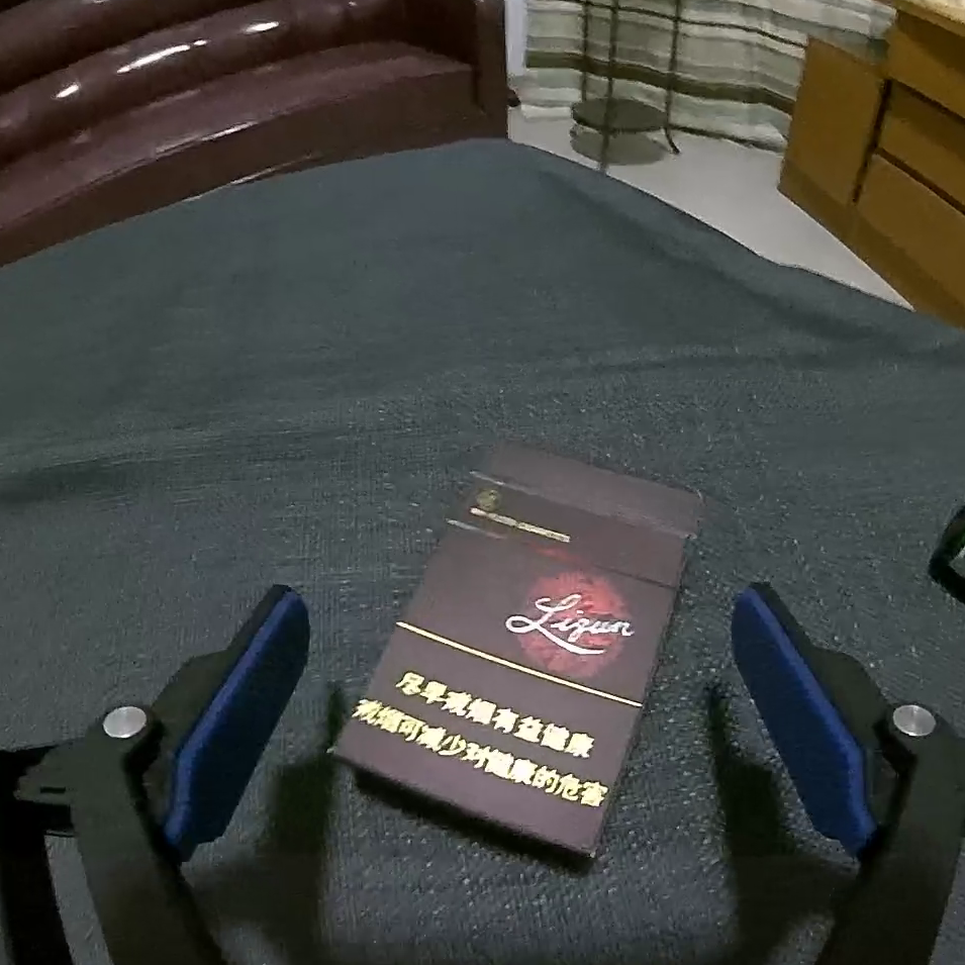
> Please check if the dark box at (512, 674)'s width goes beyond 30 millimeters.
yes
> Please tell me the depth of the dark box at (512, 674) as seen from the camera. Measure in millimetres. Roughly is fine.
About 120 millimeters.
